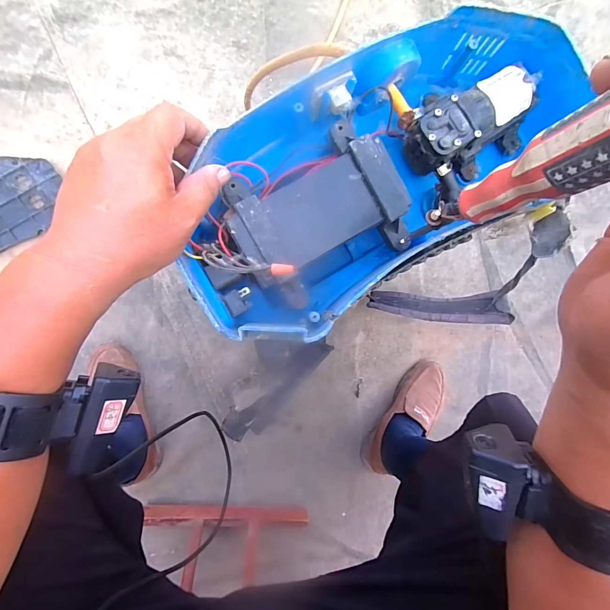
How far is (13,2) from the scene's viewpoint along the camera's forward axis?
65.2 cm

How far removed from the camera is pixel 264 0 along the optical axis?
0.735m

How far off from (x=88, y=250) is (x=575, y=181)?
249 mm

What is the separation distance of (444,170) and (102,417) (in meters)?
0.340

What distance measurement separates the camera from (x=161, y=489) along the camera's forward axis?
2.159ft

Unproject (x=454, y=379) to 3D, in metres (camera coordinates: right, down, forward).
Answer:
(0.329, 0.163, 0.750)

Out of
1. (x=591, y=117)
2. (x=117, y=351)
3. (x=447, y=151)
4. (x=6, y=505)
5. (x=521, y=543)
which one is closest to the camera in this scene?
(x=591, y=117)

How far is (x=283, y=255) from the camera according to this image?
10.97 inches

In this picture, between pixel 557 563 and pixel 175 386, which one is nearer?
pixel 557 563

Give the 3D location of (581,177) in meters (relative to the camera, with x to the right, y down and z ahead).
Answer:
(0.119, -0.055, 0.147)

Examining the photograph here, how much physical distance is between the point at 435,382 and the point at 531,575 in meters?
0.526

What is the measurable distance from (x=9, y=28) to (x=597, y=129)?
0.970 m

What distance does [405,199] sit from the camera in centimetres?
29.2

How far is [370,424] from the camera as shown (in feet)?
2.385

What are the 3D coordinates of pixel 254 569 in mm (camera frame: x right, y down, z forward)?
(-88, 465, 603)

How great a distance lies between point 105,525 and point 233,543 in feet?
1.414

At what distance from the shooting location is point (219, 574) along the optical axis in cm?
64.0

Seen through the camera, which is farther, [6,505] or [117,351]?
[117,351]

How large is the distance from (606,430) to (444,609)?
8.93 inches

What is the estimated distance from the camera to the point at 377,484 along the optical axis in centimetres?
71.3

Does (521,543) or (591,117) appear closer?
(591,117)

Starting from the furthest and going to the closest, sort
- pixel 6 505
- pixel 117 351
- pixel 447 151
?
1. pixel 117 351
2. pixel 447 151
3. pixel 6 505

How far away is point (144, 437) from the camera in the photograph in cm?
60.1
